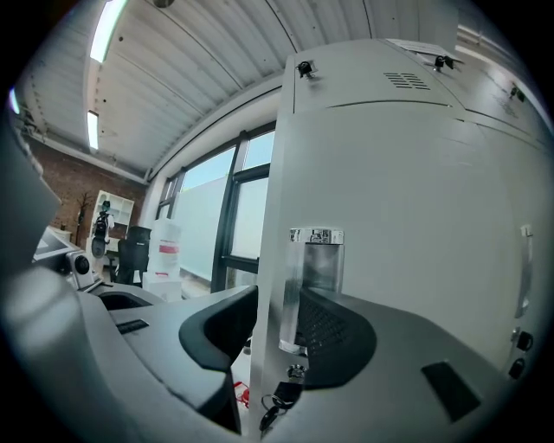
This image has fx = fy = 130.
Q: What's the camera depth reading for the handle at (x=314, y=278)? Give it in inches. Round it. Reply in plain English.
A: From the lens, the handle at (x=314, y=278) is about 4 inches away.
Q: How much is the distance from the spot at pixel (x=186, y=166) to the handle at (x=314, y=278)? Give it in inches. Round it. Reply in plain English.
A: Going straight from the spot at pixel (x=186, y=166) to the handle at (x=314, y=278) covers 117 inches.
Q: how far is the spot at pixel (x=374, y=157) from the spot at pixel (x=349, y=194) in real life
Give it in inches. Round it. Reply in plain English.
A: The straight-line distance between the spot at pixel (x=349, y=194) and the spot at pixel (x=374, y=157) is 2 inches.
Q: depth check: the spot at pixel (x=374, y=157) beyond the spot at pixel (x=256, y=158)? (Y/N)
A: N
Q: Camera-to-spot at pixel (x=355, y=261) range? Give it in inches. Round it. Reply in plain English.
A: In this image, the depth of the spot at pixel (x=355, y=261) is roughly 4 inches.
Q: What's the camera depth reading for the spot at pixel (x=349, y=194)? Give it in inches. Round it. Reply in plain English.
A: Seen from the camera, the spot at pixel (x=349, y=194) lies at a depth of 4 inches.
